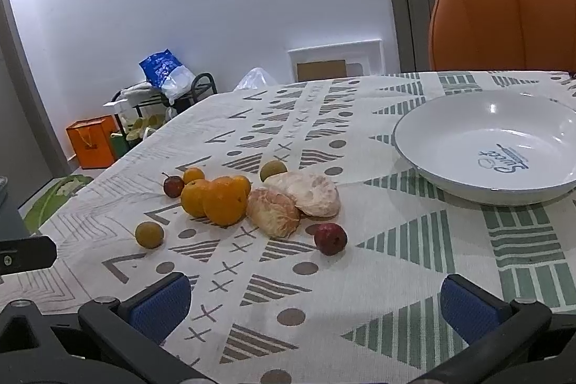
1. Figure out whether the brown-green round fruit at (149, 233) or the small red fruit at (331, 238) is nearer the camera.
small red fruit
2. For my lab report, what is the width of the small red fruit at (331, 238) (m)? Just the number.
0.024
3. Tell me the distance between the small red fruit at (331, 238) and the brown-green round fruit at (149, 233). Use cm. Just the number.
17.2
